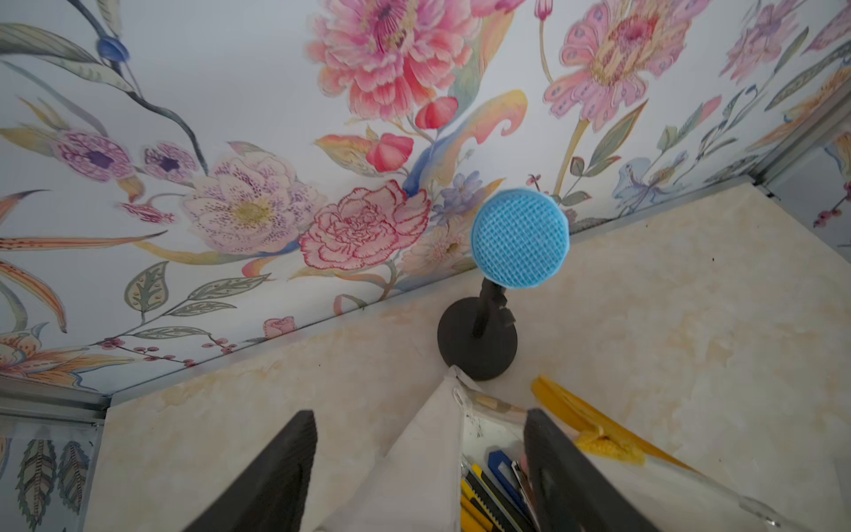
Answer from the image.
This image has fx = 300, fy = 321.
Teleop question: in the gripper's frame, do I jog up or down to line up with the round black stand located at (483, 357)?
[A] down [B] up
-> A
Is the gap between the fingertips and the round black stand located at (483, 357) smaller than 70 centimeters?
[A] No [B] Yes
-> B
